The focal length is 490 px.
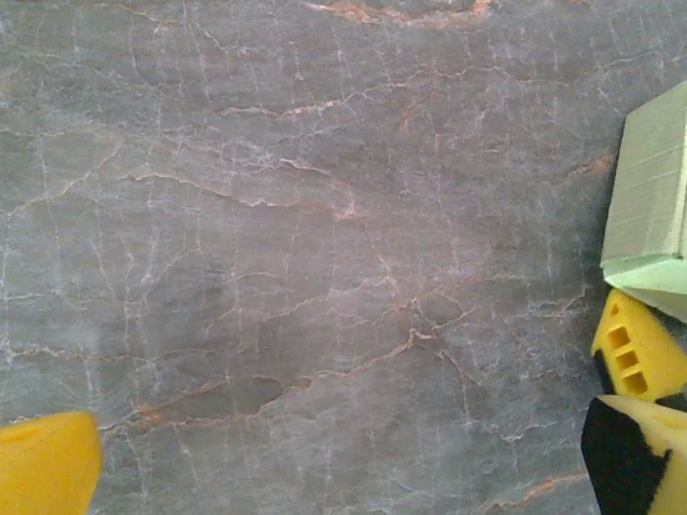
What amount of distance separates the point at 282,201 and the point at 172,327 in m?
0.073

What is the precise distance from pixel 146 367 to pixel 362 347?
9.5 centimetres

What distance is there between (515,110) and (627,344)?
133mm

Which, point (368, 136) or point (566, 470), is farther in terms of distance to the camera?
point (566, 470)

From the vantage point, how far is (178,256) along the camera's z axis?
0.209 meters

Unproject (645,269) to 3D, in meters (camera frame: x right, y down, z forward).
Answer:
(0.145, 0.006, 0.238)

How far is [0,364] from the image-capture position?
187 millimetres

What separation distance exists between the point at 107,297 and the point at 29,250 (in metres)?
0.035

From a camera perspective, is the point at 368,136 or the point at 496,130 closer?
the point at 368,136

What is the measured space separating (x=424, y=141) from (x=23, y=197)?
0.182m

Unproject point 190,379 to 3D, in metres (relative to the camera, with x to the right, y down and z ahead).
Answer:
(-0.065, 0.052, 0.208)

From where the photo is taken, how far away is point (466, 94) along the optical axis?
257 millimetres

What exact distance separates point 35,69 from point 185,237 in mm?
92

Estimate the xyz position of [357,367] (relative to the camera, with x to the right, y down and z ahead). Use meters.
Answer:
(0.006, 0.051, 0.231)

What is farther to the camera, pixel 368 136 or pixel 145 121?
pixel 368 136

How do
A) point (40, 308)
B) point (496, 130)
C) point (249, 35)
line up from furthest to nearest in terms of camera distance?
point (496, 130), point (249, 35), point (40, 308)

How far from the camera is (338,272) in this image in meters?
0.230

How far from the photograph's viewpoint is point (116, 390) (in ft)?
0.654

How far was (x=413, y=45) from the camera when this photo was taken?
24.9cm

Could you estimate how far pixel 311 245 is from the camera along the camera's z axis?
0.745 ft

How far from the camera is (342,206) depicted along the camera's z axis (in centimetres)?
23.3

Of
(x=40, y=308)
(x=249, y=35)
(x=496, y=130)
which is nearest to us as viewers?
(x=40, y=308)

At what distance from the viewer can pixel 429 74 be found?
0.823 feet
